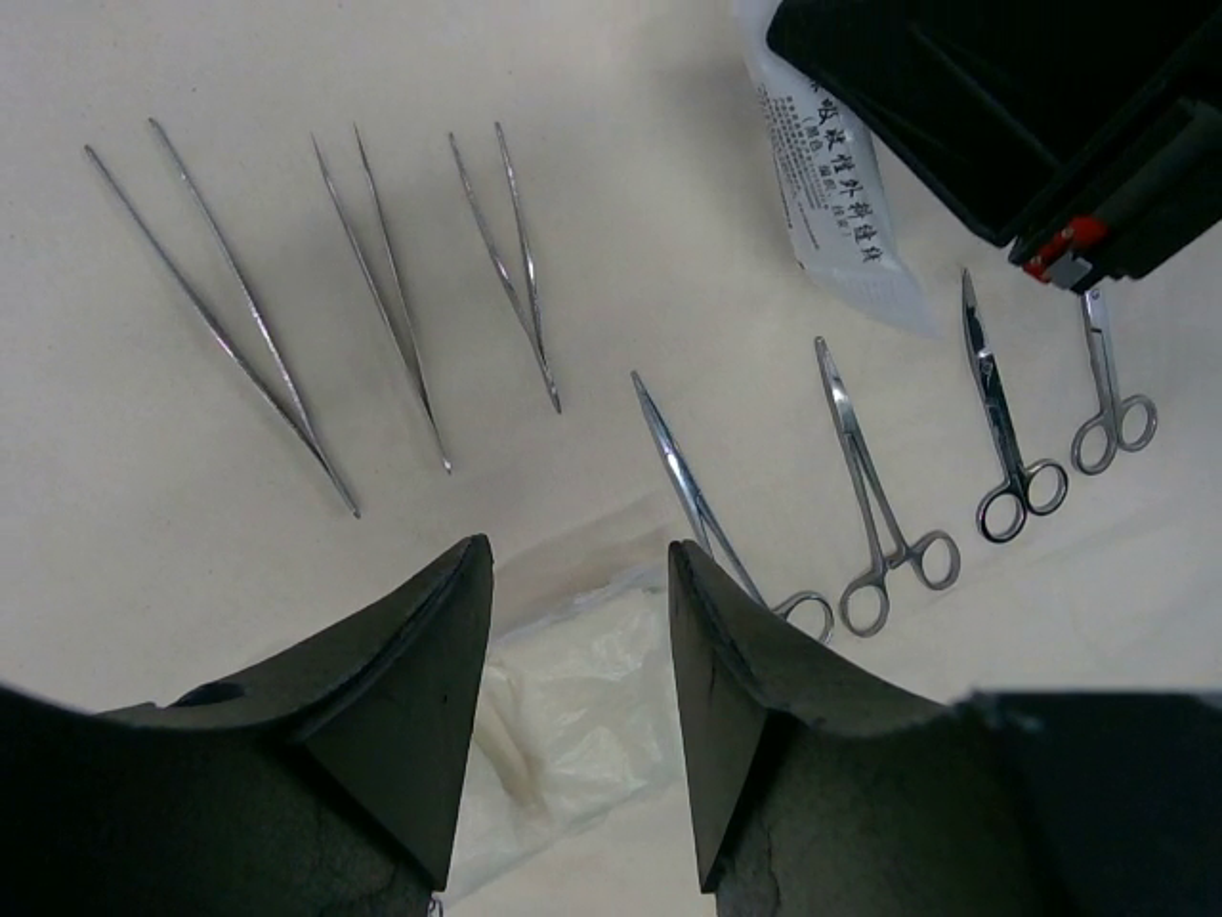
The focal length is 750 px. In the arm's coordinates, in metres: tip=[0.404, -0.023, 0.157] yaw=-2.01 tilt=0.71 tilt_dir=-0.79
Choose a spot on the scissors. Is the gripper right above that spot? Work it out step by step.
Scissors: at (863, 472)
Spot straight below the gripper: (493, 432)
Error right in the picture ≈ 0.164 m
Error up in the picture ≈ -0.026 m
Picture right, in the arm's axes = (cos(yaw), sin(yaw)) = (cos(-2.01), sin(-2.01)) = (-0.425, -0.905)
Picture up, in the arm's axes = (-sin(yaw), cos(yaw)) = (0.905, -0.425)
Move = error right * picture right + error up * picture up = 0.164 * (-0.425, -0.905) + (-0.026) * (0.905, -0.425) = (-0.093, -0.137) m
Goal = tip + move = (0.404, -0.023) + (-0.093, -0.137) = (0.311, -0.160) m
Distance to move = sqrt((-0.093)^2 + (-0.137)^2) = 0.166 m
Lined up (within 0.02 m)? 0.166 >= 0.02, so no
